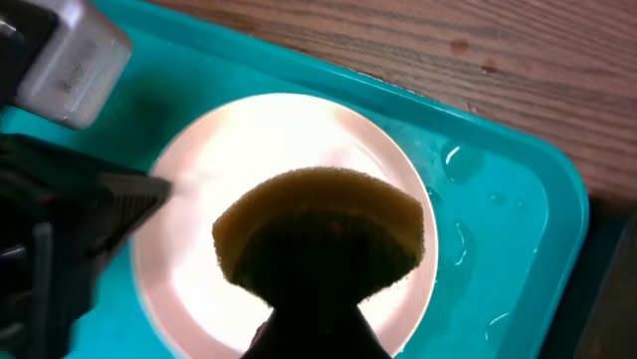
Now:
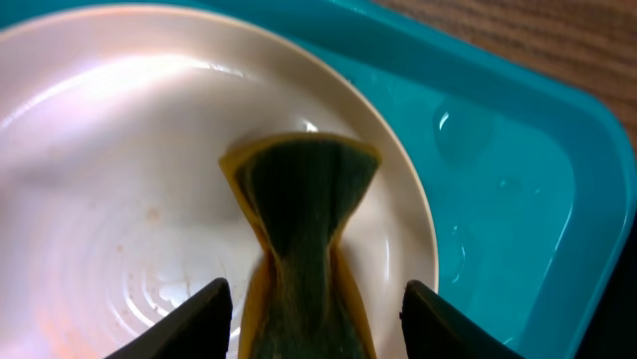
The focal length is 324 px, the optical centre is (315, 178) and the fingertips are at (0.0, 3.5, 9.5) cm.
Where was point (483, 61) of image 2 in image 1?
[470, 118]
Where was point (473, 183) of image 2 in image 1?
[471, 196]
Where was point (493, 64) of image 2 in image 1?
[477, 120]
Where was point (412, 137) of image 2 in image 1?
[428, 165]
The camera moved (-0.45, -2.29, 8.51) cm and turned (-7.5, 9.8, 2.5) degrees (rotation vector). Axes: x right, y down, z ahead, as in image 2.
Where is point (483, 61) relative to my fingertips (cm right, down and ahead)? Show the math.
Match in image 1: (470, 118)
Lens distortion: small
Corrected for the turn = (470, 118) rotated by (7.5, -9.8, -2.5) degrees = (407, 73)
Parallax in x = 407 - 483 = -76 px
Pixels from centre = 407 - 315 = 92 px
Depth = (focal length * move right - pixels from centre * move ahead) / parallax = (324 * (-0.45) - 92 * 8.51) / (-76) = (-145.8 - 782.92) / (-76) = -928.72 / (-76) = 12.2 cm
Right of the camera = (x - centre x) * depth / focal length = (483 - 315) * 12.2 / 324 = 6.3 cm
Down from the camera = (y - centre y) * depth / focal length = (61 - 178) * 12.2 / 324 = -4.4 cm
From the fingertips = (right, down, depth) - fingertips = (6.3, -4.4, 12.2) - (0.0, 3.5, 9.5) = (6.3, -7.9, 2.7) cm
Would the fingertips close on that exact spot? no
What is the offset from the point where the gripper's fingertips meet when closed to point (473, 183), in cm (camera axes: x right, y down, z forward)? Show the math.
Match in image 1: (471, 196)
Lens distortion: small
Corrected for the turn = (471, 196) rotated by (7.5, -9.8, -2.5) degrees = (407, 148)
Parallax in x = 407 - 473 = -66 px
Pixels from centre = 407 - 315 = 92 px
Depth = (focal length * move right - pixels from centre * move ahead) / parallax = (324 * (-0.45) - 92 * 8.51) / (-66) = (-145.8 - 782.92) / (-66) = -928.72 / (-66) = 14.1 cm
Right of the camera = (x - centre x) * depth / focal length = (473 - 315) * 14.1 / 324 = 6.9 cm
Down from the camera = (y - centre y) * depth / focal length = (183 - 178) * 14.1 / 324 = 0.2 cm
From the fingertips = (right, down, depth) - fingertips = (6.9, 0.2, 14.1) - (0.0, 3.5, 9.5) = (6.9, -3.3, 4.6) cm
Would the fingertips close on that exact spot? no
